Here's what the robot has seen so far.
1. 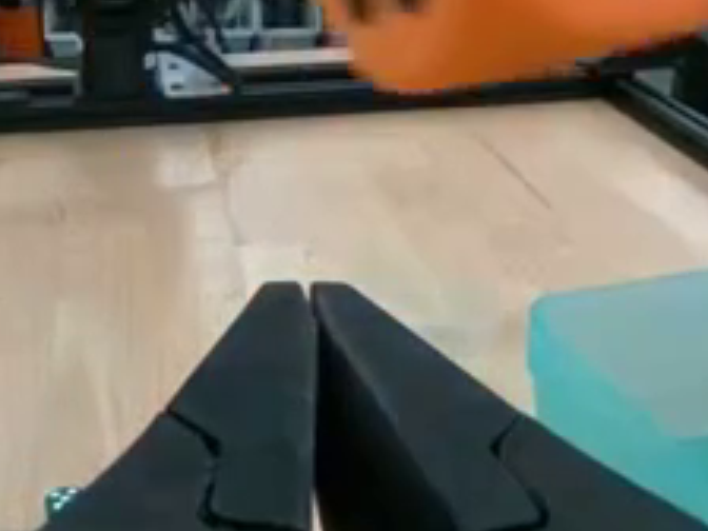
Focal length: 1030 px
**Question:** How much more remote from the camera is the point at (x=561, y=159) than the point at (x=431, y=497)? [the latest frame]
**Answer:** about 62.1 centimetres

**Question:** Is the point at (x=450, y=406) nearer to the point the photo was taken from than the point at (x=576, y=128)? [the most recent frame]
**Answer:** yes

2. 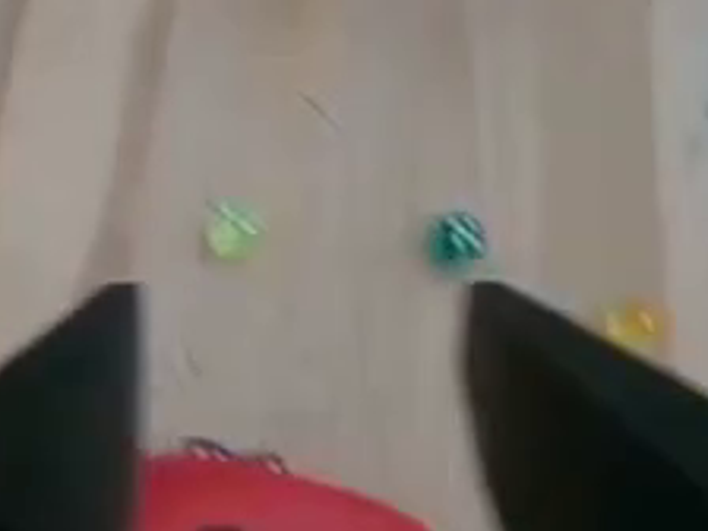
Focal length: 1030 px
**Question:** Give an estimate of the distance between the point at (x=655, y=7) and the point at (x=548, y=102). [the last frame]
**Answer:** about 7.2 centimetres

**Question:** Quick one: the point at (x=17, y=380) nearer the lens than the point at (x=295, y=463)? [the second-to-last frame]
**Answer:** no

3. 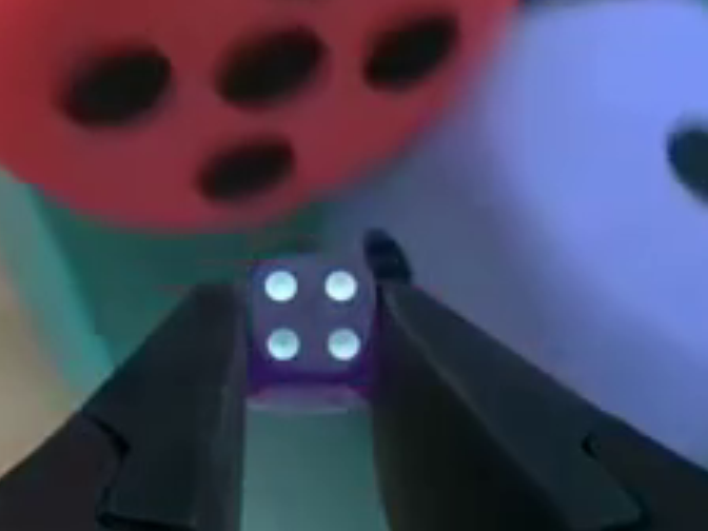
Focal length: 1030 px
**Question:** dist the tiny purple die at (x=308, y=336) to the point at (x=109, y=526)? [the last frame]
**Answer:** about 4.3 centimetres

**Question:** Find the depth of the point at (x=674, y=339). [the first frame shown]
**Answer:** about 40.0 centimetres

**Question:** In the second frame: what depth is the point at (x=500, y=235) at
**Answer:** about 36.2 centimetres

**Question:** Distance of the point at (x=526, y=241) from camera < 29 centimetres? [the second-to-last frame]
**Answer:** no

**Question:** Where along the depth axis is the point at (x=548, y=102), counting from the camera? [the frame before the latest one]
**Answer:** about 38.7 centimetres

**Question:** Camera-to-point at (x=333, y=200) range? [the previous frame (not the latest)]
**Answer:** about 34.5 centimetres

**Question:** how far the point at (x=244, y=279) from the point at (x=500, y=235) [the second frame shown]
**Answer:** about 9.3 centimetres

